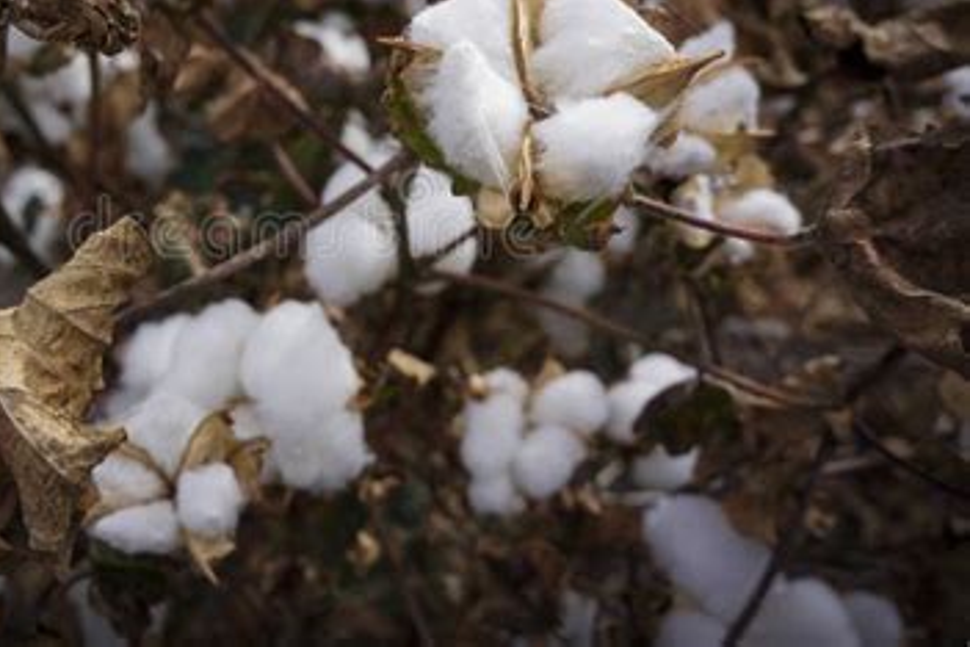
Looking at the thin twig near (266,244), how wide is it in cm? 0.5cm.
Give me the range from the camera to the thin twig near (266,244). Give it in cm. 50.5cm.
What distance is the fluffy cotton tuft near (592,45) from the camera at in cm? 42.2cm.
